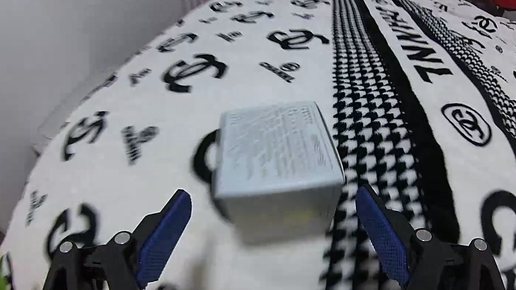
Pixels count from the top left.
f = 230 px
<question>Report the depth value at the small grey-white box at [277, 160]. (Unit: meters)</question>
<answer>0.107 meters.</answer>
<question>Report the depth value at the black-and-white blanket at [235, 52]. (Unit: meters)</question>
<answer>0.360 meters.</answer>
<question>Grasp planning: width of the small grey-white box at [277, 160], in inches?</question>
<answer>2.4 inches.</answer>
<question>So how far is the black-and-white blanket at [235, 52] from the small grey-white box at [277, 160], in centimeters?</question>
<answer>29.9 centimeters.</answer>
